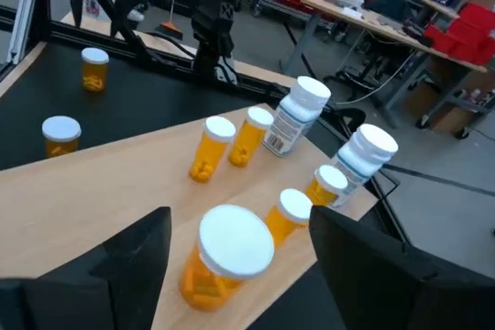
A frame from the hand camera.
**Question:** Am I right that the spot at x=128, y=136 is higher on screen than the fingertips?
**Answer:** Yes.

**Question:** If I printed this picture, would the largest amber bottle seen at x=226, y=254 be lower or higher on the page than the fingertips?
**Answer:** The largest amber bottle seen at x=226, y=254 is lower in the picture.

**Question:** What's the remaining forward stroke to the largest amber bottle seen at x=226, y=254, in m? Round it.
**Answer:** Looks like 0.04 metres.

